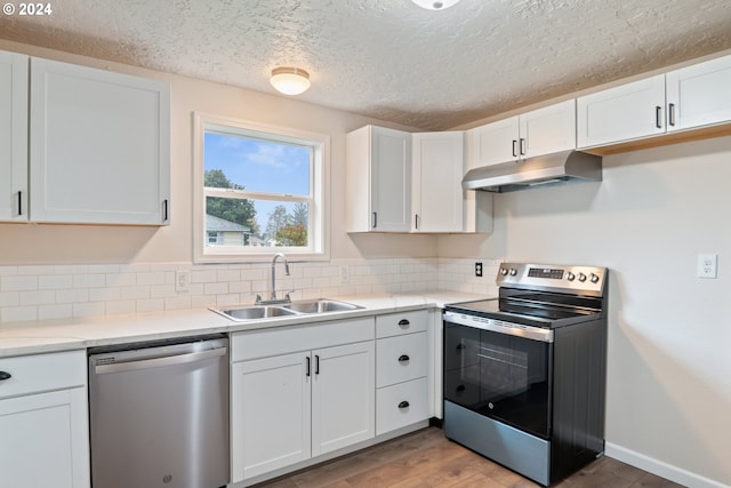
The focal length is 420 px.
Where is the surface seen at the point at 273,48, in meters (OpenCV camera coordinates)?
(-0.48, -1.02, 2.19)

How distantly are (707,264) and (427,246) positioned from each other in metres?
2.05

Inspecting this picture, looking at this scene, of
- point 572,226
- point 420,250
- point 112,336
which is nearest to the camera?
point 112,336

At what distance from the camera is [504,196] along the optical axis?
3.27 m

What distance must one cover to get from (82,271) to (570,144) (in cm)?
289

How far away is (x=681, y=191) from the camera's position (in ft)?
7.54

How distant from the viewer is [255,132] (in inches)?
113

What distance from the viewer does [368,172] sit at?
121 inches

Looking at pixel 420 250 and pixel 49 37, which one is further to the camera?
pixel 420 250

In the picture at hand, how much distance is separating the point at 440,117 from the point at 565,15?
1.57m

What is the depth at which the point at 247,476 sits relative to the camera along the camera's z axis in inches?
85.9

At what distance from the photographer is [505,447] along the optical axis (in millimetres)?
2453

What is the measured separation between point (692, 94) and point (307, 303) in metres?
2.48

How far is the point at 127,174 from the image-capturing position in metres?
2.12

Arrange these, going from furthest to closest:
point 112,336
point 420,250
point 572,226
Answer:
point 420,250, point 572,226, point 112,336

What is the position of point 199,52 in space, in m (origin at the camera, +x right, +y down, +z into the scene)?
(-0.89, -1.03, 2.24)

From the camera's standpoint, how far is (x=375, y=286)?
3455 millimetres

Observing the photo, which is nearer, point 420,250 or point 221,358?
point 221,358

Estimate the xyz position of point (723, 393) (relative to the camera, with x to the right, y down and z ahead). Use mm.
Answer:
(1836, 767, 2146)

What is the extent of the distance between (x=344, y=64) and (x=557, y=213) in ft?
5.69

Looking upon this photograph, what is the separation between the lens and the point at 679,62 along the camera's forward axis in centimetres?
233

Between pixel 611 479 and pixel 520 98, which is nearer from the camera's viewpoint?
pixel 611 479

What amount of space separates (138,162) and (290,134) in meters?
1.10
